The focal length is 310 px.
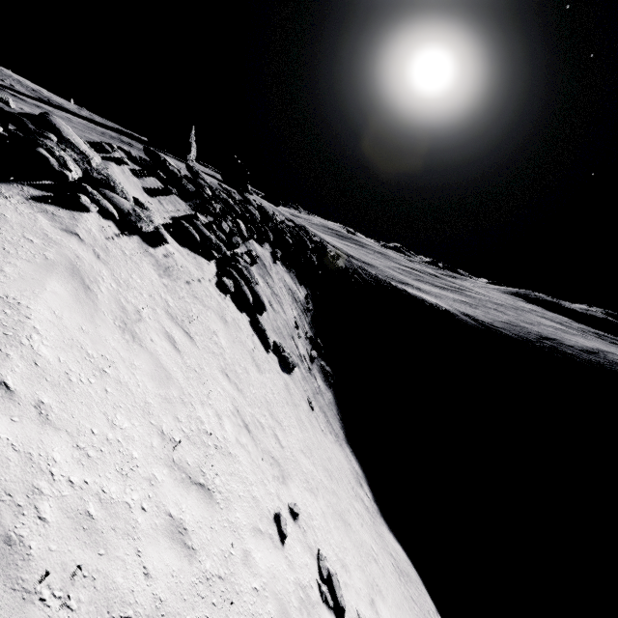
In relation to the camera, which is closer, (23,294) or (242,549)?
(23,294)

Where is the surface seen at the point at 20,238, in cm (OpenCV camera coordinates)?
(-478, -116, 513)

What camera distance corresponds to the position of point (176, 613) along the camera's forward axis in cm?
362

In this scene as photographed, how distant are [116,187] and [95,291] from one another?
15.6 feet

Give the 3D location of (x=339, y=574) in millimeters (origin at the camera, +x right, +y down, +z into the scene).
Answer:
(908, 7915, 9227)

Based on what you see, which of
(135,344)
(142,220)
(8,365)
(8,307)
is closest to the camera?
(8,365)

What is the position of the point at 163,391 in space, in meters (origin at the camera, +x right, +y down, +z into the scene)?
(-2.82, 1.60, 5.99)

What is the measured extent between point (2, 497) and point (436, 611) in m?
20.2

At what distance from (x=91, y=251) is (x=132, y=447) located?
4295mm

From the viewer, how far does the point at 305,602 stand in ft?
21.3

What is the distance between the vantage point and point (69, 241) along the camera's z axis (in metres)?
5.99

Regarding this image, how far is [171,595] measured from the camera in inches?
145

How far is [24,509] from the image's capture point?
2807 mm

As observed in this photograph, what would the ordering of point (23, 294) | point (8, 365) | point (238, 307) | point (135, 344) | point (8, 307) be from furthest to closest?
point (238, 307) → point (135, 344) → point (23, 294) → point (8, 307) → point (8, 365)

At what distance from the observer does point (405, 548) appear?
1708 cm

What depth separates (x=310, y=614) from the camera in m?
6.39

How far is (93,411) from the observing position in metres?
4.16

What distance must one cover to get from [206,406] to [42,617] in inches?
184

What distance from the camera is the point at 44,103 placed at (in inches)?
1331

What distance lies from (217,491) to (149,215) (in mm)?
8199

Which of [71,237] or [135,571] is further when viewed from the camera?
[71,237]

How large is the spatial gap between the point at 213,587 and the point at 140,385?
3.25m

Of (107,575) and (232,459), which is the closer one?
(107,575)
